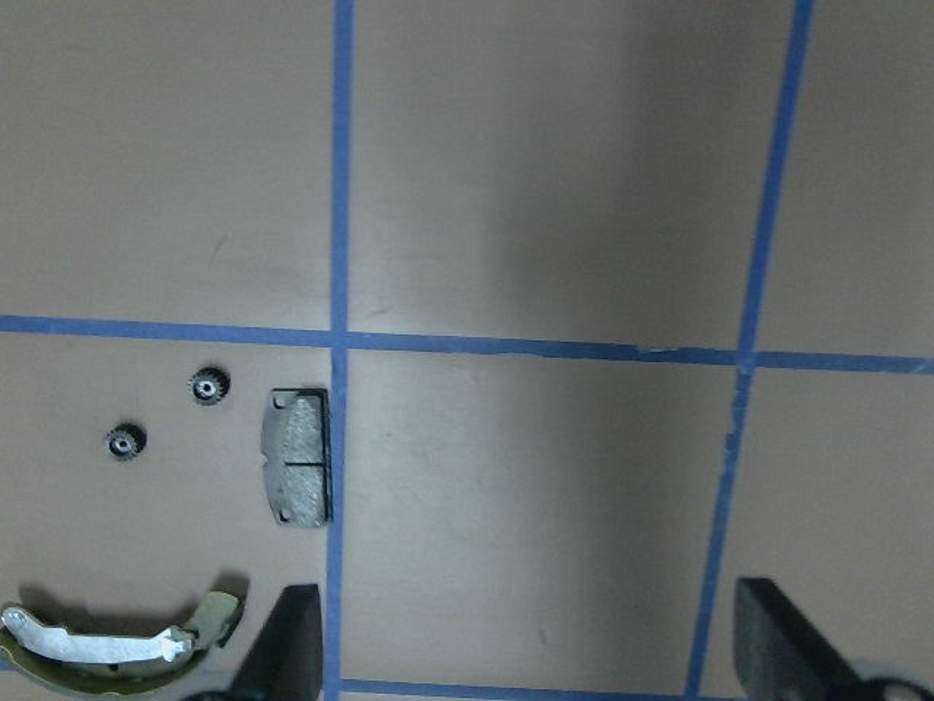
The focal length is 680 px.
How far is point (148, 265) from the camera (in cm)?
39.0
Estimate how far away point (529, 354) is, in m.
0.40
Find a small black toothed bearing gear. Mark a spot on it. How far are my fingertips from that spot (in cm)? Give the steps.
Where the fingertips would meet: at (523, 596), depth ≈ 16.0 cm
Small black toothed bearing gear: at (209, 386), depth ≈ 40.1 cm
Forward = object depth - fingertip depth = 40.1 - 16.0 = 24.1 cm
Right of the fingertips ≈ -16.7 cm
Down from the fingertips ≈ -3.8 cm
Straight-line distance = √(forward² + right² + down²) = √(24.1² + (-16.7)² + (-3.8)²) = 29.6 cm
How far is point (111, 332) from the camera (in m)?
0.40
